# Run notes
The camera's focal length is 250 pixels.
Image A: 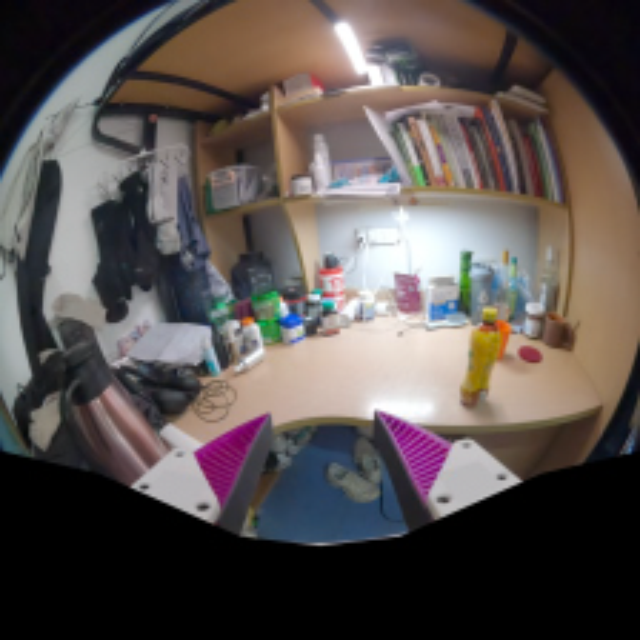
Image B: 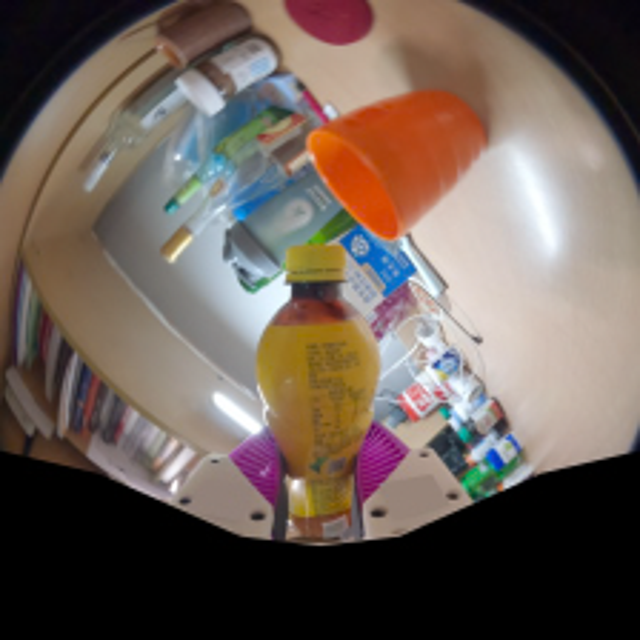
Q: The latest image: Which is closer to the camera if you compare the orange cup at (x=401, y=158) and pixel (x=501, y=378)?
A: the orange cup at (x=401, y=158)
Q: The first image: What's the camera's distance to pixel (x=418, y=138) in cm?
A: 56.0 centimetres
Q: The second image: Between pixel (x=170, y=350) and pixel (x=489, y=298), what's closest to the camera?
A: pixel (x=489, y=298)
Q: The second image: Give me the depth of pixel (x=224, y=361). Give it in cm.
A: 68.3 centimetres
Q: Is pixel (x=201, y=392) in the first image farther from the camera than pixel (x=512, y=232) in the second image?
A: yes
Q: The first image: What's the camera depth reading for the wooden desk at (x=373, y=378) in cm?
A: 59.7 centimetres
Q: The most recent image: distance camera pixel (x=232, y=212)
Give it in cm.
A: 32.2 centimetres
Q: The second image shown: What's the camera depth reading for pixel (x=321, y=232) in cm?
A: 37.5 centimetres
